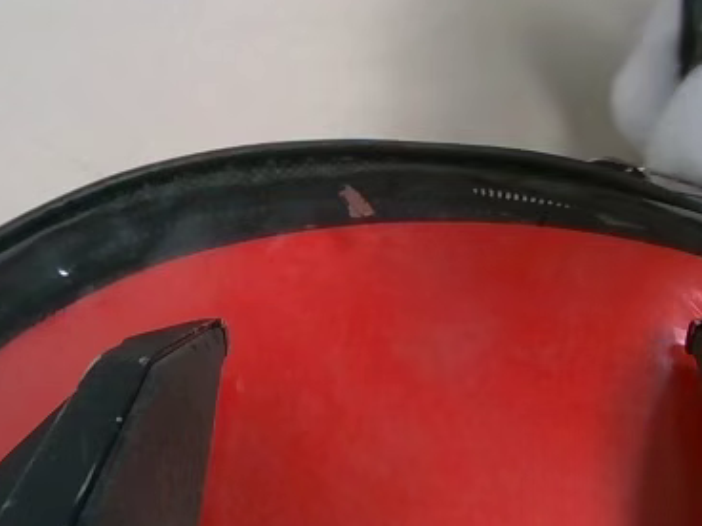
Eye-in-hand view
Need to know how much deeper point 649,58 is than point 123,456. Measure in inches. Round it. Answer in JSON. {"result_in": 3}
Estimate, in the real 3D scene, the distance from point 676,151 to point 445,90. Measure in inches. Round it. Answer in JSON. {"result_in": 3}
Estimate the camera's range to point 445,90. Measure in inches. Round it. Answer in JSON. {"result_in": 7}
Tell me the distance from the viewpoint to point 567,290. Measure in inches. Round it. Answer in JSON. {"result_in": 4}
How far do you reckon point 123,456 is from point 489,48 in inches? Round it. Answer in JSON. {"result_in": 6}
